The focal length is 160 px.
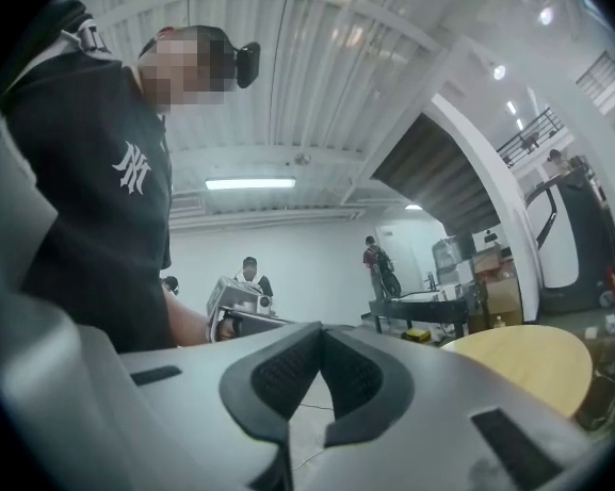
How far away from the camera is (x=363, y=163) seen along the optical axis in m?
1.828

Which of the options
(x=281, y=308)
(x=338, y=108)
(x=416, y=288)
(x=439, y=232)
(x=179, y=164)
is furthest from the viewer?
(x=439, y=232)

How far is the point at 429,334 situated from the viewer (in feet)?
3.839

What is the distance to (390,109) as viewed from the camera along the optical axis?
3.799ft

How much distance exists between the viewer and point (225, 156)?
1.693 meters

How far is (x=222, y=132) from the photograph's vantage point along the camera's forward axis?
1413 mm

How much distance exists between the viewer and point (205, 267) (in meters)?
2.629

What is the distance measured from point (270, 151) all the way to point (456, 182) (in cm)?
244.3

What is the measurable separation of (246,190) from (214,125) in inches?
48.69

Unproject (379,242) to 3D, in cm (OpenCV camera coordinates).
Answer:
(162.1, -7.1, 344.9)

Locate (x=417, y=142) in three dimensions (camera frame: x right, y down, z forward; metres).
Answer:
(1.281, -1.234, 1.497)

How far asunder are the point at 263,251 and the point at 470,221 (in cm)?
352.1

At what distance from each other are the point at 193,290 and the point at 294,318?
6.065 feet

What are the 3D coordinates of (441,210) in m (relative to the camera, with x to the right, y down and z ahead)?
(2.125, -0.565, 2.091)

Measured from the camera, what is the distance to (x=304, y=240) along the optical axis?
3097 millimetres

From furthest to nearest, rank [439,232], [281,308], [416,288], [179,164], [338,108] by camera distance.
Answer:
1. [439,232]
2. [416,288]
3. [281,308]
4. [179,164]
5. [338,108]

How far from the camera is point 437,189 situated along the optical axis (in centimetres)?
188.7

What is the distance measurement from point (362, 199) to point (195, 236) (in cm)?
312.2

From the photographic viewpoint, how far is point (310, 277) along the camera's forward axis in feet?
9.720

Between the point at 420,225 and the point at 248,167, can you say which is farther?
the point at 420,225

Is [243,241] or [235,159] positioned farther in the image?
[243,241]

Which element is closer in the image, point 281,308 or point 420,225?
point 281,308

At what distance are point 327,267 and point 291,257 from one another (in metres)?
0.714
